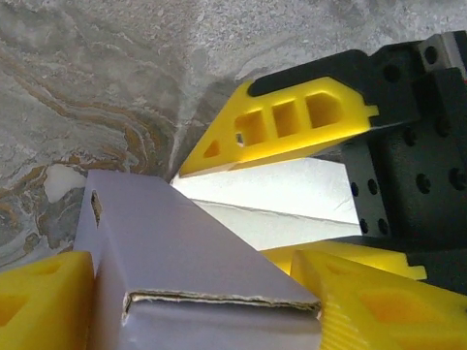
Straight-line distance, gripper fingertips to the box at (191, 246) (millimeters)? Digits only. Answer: 7
